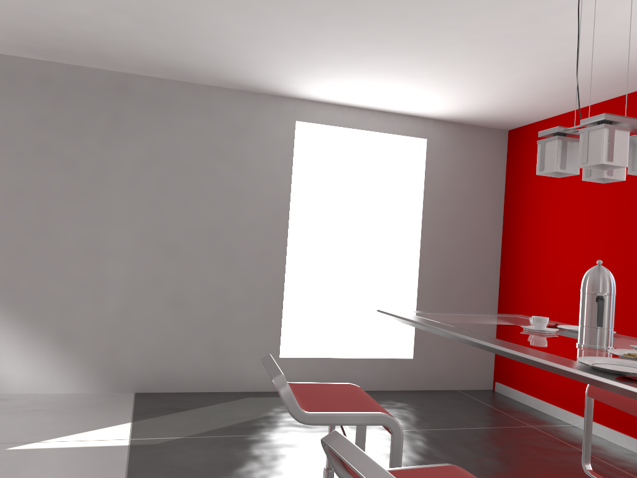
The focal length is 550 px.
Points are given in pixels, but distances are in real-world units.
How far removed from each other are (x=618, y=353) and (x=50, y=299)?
402 centimetres

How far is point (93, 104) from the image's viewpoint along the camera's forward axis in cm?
442

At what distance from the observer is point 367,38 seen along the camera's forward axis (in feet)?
11.3

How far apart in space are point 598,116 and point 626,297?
2.85 m

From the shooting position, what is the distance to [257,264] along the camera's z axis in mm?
4810

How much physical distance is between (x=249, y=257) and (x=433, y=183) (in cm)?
191

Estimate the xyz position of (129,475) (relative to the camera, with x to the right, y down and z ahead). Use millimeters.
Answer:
(-1003, 1254, 2922)

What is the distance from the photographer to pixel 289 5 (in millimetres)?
3060

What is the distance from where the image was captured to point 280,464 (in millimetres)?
3214

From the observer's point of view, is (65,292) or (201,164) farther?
(201,164)

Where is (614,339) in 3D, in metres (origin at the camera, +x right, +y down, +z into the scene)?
(1.10, 0.37, 2.05)

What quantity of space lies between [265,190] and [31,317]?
2.12 metres

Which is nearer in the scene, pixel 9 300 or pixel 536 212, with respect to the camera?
pixel 9 300

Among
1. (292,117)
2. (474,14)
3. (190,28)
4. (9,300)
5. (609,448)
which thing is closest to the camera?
(474,14)

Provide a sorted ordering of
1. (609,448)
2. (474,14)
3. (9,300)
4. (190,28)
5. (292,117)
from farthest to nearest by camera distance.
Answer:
(292,117) → (9,300) → (609,448) → (190,28) → (474,14)

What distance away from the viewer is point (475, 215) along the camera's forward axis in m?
5.45

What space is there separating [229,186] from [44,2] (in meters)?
1.97

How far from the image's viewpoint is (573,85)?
13.3 feet

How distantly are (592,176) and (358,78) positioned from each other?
258cm

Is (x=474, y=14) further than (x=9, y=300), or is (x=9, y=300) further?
(x=9, y=300)

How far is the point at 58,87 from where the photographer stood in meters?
4.35

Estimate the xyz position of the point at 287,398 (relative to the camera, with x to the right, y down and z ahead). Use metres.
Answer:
(-0.10, 0.50, 1.73)

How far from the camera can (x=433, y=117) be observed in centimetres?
524
